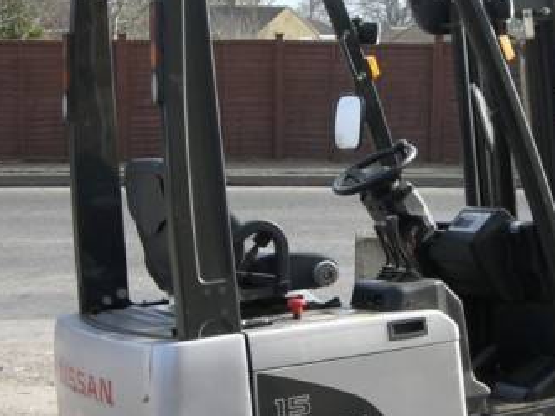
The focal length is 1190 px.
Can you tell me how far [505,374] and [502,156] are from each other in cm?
111

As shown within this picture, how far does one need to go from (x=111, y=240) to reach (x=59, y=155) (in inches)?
772

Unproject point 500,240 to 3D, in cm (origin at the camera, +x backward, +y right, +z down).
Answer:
(-455, 86, 13)

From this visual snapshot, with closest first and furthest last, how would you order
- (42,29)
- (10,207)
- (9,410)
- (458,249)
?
(458,249) < (9,410) < (10,207) < (42,29)

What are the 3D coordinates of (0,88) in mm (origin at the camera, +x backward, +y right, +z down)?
(-24000, -5461, -2369)

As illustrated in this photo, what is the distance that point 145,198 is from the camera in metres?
4.11

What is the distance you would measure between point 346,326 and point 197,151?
0.75 meters

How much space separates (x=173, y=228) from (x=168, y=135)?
0.93 feet

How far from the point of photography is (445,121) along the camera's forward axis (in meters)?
23.1

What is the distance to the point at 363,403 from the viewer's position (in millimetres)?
3889

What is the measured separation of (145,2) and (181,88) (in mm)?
30817

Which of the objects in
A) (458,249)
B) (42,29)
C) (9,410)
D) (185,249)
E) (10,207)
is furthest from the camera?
(42,29)

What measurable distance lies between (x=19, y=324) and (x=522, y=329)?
5.25 m

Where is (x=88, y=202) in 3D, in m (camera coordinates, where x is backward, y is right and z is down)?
(-4.45, -0.70, -0.02)

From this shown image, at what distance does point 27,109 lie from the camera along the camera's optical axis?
24.0m

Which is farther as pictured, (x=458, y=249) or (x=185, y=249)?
(x=458, y=249)

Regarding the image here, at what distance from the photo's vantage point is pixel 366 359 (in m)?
3.88

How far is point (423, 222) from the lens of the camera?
4660 mm

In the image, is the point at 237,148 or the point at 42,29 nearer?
the point at 237,148

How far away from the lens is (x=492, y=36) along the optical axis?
415cm

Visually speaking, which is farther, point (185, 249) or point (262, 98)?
point (262, 98)

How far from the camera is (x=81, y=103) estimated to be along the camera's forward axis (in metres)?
4.44

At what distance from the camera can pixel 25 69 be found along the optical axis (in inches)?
944
